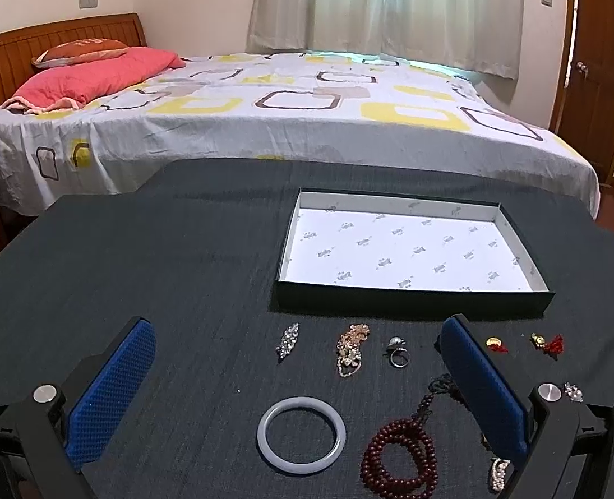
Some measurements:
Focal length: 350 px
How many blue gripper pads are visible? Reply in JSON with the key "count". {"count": 2}
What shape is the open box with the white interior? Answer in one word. Rectangular
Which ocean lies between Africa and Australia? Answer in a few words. The Indian Ocean
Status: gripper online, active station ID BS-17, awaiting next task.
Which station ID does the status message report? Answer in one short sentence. The active station ID is BS-17.
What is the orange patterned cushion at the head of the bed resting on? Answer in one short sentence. The orange cushion is resting on the pinkish-red bedding.
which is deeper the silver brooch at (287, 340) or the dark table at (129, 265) The dark table.
